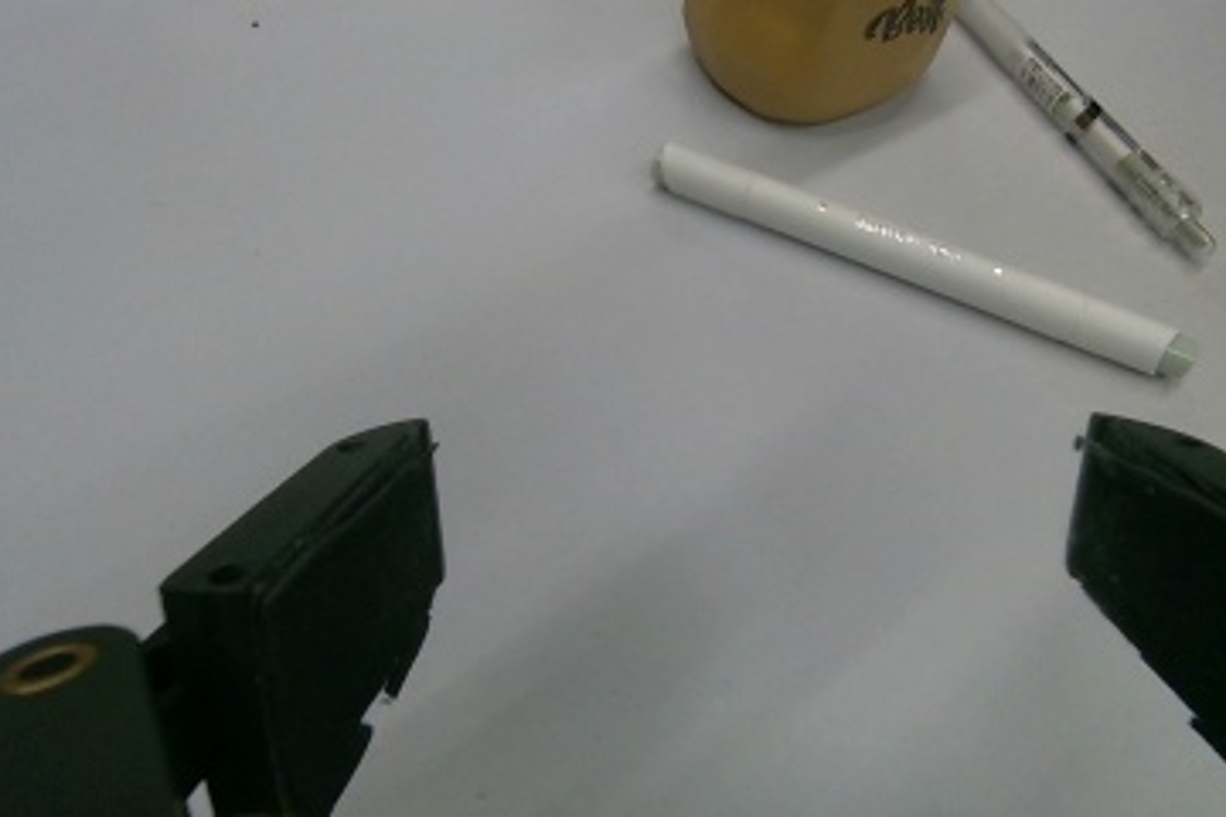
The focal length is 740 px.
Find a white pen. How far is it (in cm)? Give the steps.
Location: (941, 267)
Opposite edges: (656, 160), (1191, 362)
Span in pixels = √((1191 − 656)² + (362 − 160)²) = 572 px
Physical span ≈ 14.5 cm
Depth = focal length × physical span ÷ span in pixels = 740 × 14.5 ÷ 572 = 18.8 cm
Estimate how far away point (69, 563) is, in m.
0.142
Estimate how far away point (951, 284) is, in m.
0.189
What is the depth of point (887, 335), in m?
0.188
